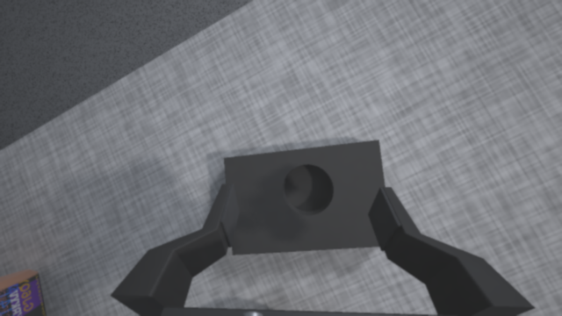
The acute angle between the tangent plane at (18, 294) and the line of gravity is 14 deg.
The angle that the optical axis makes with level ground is 83 deg.
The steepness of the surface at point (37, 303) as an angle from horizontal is 53 deg.
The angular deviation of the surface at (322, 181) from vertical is 90 deg.
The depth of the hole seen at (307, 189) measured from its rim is 12 millimeters.
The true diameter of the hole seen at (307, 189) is 33 millimeters.
